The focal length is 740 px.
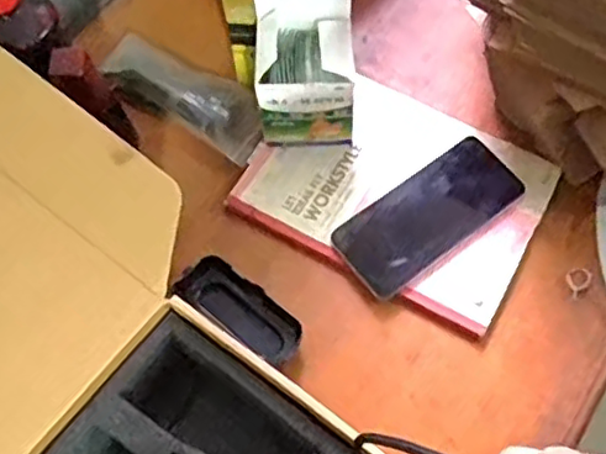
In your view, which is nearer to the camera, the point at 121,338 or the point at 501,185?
the point at 121,338

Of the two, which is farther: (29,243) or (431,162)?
(431,162)

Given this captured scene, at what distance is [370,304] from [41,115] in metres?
0.294

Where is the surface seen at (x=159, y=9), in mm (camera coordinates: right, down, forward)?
(-143, -218, 743)

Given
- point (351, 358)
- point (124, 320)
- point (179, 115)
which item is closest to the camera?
point (124, 320)

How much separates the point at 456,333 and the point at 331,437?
15.3 centimetres

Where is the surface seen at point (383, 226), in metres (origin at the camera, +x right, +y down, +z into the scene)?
(0.069, -0.001, 0.635)

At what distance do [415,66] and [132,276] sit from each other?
1.195ft

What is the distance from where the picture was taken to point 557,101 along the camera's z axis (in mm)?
591

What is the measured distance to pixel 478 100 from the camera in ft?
2.321

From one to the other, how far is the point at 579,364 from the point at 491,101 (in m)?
0.262

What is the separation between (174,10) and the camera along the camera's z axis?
2.440 feet

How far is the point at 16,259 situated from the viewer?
0.551 m

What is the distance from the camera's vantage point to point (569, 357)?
59.0cm

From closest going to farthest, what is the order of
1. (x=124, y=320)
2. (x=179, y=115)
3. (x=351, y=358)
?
1. (x=124, y=320)
2. (x=351, y=358)
3. (x=179, y=115)

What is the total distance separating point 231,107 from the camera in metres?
0.677

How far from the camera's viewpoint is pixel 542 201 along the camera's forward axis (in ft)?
2.127

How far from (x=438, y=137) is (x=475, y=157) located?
0.045 m

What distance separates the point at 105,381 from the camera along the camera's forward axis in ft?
1.802

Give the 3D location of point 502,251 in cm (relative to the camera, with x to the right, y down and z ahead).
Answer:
(17.3, 2.1, 63.3)

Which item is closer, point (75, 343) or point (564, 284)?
point (75, 343)

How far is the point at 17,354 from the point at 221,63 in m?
0.329

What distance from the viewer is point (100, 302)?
21.40 inches
